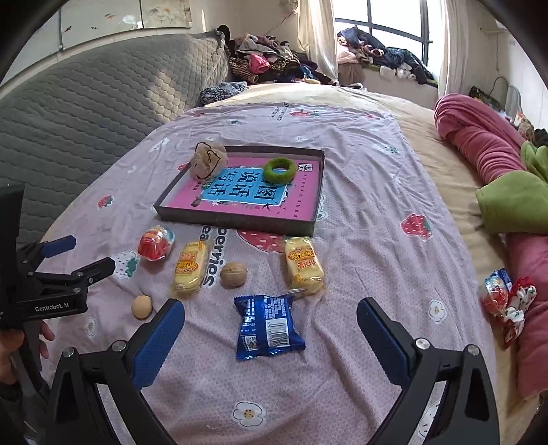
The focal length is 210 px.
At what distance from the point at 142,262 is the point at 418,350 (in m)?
0.36

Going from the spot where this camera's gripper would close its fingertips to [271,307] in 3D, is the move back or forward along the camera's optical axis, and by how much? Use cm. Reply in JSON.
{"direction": "forward", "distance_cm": 8.9}

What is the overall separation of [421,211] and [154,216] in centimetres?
52.8

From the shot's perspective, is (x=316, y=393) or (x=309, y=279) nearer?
(x=316, y=393)

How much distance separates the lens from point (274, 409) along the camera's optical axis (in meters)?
0.16

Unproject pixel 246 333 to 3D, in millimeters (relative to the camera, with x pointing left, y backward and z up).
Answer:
(26, -200, -97)

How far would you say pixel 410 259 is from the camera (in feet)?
0.85

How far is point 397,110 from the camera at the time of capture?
2.701 ft

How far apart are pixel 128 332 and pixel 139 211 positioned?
10.81 inches

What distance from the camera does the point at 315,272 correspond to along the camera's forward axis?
0.785 ft

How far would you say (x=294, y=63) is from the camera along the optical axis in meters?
1.34

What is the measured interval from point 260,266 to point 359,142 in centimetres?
45.3

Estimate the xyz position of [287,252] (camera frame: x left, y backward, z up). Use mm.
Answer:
(-20, -269, -17)

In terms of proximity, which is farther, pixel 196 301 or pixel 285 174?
pixel 285 174

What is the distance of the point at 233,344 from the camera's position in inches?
8.15

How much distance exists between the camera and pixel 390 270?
10.01 inches

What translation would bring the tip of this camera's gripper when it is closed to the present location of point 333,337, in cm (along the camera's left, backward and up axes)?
(-6.7, -7.7, -7.1)

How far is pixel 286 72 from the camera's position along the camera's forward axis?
1403mm

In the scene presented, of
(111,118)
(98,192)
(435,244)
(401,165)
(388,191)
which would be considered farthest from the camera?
(111,118)

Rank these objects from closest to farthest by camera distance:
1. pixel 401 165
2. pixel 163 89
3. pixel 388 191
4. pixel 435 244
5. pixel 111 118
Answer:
1. pixel 435 244
2. pixel 388 191
3. pixel 401 165
4. pixel 111 118
5. pixel 163 89

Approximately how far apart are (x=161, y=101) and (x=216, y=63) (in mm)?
689

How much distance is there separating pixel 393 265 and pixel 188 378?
0.30 meters

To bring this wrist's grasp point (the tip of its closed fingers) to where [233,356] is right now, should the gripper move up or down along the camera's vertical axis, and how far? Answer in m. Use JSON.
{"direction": "down", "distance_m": 0.090}

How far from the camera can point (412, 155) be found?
1.465ft

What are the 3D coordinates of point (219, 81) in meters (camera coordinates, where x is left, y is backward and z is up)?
(0.396, -1.207, 1.177)

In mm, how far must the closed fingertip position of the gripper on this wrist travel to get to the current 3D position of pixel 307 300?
123

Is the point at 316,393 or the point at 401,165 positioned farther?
the point at 401,165
